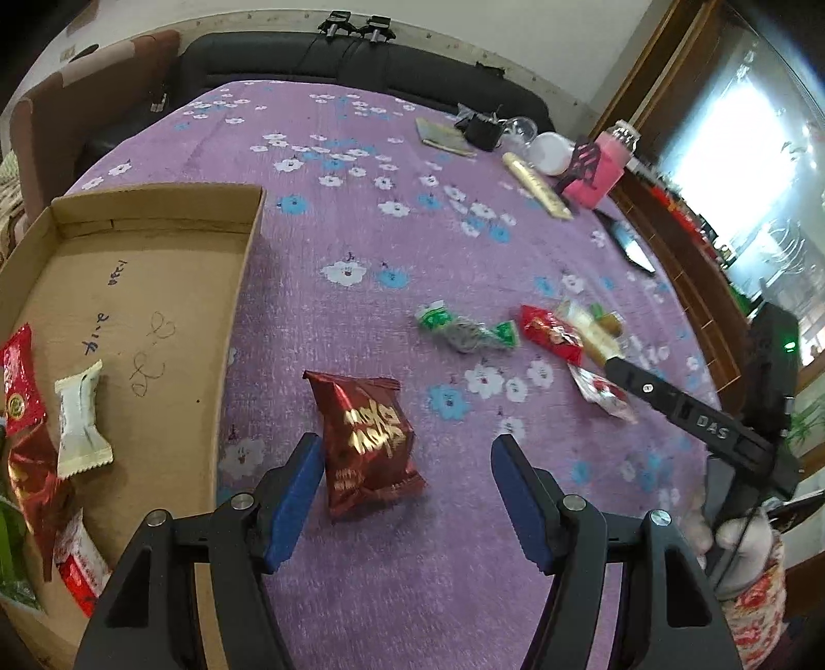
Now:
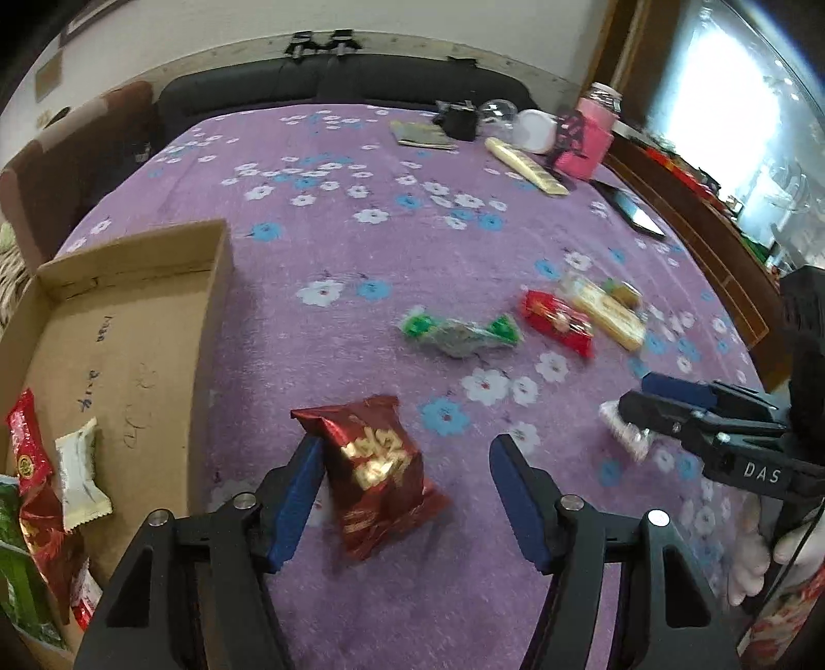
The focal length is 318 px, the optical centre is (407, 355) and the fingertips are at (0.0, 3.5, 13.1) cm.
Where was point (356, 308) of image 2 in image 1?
[376, 293]
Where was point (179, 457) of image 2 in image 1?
[193, 411]
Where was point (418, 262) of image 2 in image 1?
[435, 260]
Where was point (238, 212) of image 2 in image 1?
[265, 182]
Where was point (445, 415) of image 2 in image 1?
[447, 400]
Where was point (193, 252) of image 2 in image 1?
[227, 212]
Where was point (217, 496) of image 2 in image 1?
[231, 454]
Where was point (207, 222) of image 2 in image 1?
[245, 185]
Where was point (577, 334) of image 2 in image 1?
[568, 347]
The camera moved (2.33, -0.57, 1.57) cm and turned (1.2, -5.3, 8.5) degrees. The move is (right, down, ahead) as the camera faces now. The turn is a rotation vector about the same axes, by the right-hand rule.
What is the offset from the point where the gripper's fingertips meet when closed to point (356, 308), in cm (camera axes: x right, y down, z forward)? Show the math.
Same point in image 1: (376, 293)
Lens distortion: small
With the camera's turn undone = (376, 293) rotated by (-1.2, 5.3, -8.5) degrees = (397, 303)
Parallax in x = 397 - 356 = 41 px
Pixels from centre = 397 - 407 = -10 px
Depth = (focal length * move right - pixels from centre * move ahead) / parallax = (318 * 2.33 - (-10) * 1.57) / 41 = (740.94 - (-15.7)) / 41 = 756.64 / 41 = 18.5 cm
Right of the camera = (x - centre x) * depth / focal length = (356 - 407) * 18.5 / 318 = -3.0 cm
Down from the camera = (y - centre y) * depth / focal length = (308 - 355) * 18.5 / 318 = -2.7 cm
From the fingertips = (right, down, depth) - fingertips = (-3.0, -2.7, 18.5) - (0.0, 3.5, 13.1) = (-3.0, -6.2, 5.4) cm
Between the fingers? no
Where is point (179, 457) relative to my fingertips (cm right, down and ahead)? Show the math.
Same point in image 1: (193, 411)
Lens distortion: too large to triangulate
Depth ~ 11.4 cm
Right of the camera ~ -10.7 cm
Down from the camera ~ 4.8 cm
From the fingertips = (right, down, depth) - fingertips = (-10.7, 4.8, 11.4) - (0.0, 3.5, 13.1) = (-10.7, 1.3, -1.7) cm
Between the fingers? no
